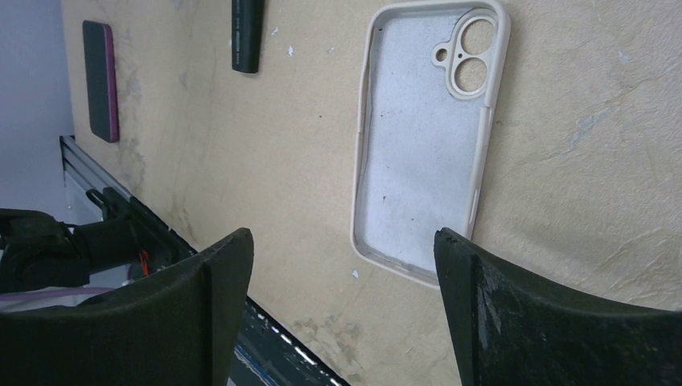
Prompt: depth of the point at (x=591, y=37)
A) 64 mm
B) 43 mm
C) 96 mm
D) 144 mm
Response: D

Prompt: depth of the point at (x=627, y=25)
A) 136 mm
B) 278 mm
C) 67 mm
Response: A

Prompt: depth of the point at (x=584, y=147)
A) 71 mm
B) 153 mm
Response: B

